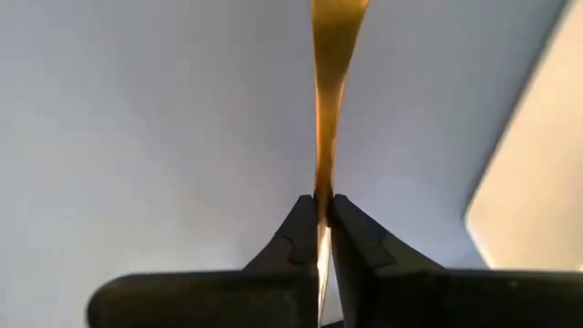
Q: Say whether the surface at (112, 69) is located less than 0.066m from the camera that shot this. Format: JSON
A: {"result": false}
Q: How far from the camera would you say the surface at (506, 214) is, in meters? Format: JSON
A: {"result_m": 0.133}
